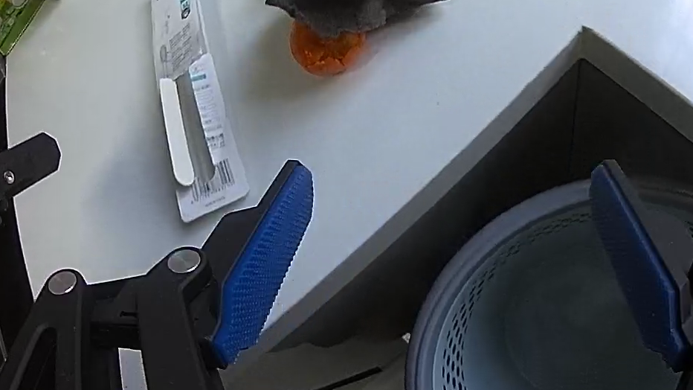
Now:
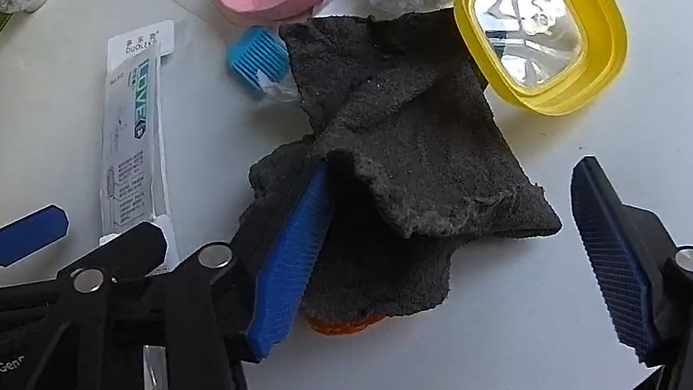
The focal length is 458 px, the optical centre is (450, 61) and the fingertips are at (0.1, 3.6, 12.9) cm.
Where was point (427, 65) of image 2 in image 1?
out of view
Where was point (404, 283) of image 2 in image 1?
[359, 14]
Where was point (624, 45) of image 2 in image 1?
out of view
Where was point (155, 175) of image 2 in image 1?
[199, 33]
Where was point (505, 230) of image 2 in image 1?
out of view
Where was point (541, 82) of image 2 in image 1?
out of view
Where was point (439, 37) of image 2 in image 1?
out of view
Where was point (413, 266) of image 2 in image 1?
[364, 3]
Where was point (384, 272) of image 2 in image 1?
[348, 16]
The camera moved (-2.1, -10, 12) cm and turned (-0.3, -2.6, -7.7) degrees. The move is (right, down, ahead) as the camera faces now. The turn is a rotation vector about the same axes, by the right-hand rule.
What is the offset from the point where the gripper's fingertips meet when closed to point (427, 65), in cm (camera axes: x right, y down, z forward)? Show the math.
In image 1: out of view, so can't triangulate
Depth ≈ 17.4 cm
Right of the camera = (x − centre x) × depth ÷ focal length = (427 − 450) × 17.4 ÷ 458 = -0.9 cm
Down from the camera = (y − centre y) × depth ÷ focal length = (65 − 61) × 17.4 ÷ 458 = 0.2 cm
From the fingertips = (right, down, depth) − fingertips = (-0.9, 0.2, 17.4) − (0.1, 3.6, 12.9) = (-1.0, -3.4, 4.5) cm
Would closing now pinch that exact spot? no
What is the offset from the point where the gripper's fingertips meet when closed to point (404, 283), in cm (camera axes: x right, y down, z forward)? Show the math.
In image 1: (359, 14)
Lens distortion: too large to triangulate
Depth ≈ 12.8 cm
Right of the camera ≈ -1.4 cm
Down from the camera ≈ 6.8 cm
From the fingertips = (right, down, depth) − fingertips = (-1.4, 6.8, 12.8) − (0.1, 3.6, 12.9) = (-1.5, 3.2, -0.1) cm
Would closing now pinch that exact spot? no
